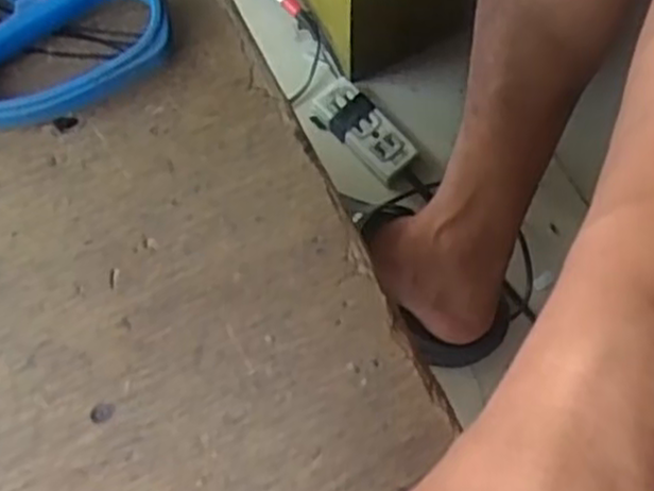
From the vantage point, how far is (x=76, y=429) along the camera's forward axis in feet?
0.700

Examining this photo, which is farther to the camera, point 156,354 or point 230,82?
point 230,82

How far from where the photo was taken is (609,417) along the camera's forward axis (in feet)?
0.506

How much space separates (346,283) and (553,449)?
8.8 centimetres

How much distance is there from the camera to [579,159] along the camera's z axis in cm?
72.0

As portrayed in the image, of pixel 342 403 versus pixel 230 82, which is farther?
pixel 230 82

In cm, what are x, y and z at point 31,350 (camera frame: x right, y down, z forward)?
(-8.1, 2.9, 22.0)

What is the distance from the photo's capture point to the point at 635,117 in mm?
218

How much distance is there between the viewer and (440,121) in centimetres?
78.4

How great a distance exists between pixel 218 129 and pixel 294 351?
72 mm

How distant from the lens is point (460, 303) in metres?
0.624

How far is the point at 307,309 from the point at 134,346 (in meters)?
0.048

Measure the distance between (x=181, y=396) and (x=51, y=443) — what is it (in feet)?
0.115

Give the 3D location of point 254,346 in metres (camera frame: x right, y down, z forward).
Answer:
(-0.020, 0.028, 0.219)

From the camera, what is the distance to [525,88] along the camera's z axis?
0.510 m

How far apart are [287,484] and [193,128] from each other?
10.7 cm

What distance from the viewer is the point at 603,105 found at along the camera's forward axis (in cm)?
67.0

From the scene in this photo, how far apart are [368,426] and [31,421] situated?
9.0cm

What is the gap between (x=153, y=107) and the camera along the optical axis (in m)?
0.241

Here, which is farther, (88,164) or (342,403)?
(88,164)

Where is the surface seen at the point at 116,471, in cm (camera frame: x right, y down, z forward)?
(-5.5, 5.9, 21.0)
